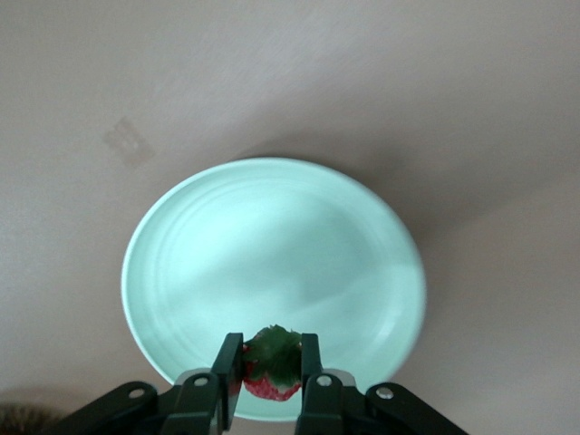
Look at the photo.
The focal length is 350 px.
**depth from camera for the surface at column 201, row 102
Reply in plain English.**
In camera coordinates, the surface at column 201, row 102 has a depth of 21.9 cm.

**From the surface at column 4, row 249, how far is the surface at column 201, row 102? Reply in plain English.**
The distance of the surface at column 4, row 249 from the surface at column 201, row 102 is about 18.4 cm.

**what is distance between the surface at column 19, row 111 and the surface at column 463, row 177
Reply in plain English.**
The Euclidean distance from the surface at column 19, row 111 to the surface at column 463, row 177 measures 29.1 cm.

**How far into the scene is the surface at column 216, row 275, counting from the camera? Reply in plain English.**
The estimated depth of the surface at column 216, row 275 from the camera is 25.0 cm.

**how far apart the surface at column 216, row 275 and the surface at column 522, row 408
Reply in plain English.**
distance from the surface at column 216, row 275 to the surface at column 522, row 408 is roughly 27.2 cm

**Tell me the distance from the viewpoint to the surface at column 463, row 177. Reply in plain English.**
In this image, the depth of the surface at column 463, row 177 is roughly 22.9 cm.

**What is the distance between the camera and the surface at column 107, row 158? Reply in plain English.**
The surface at column 107, row 158 appears at a camera distance of 23.2 cm.

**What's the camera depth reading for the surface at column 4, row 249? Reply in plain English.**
From the viewpoint of this photo, the surface at column 4, row 249 is 25.5 cm away.

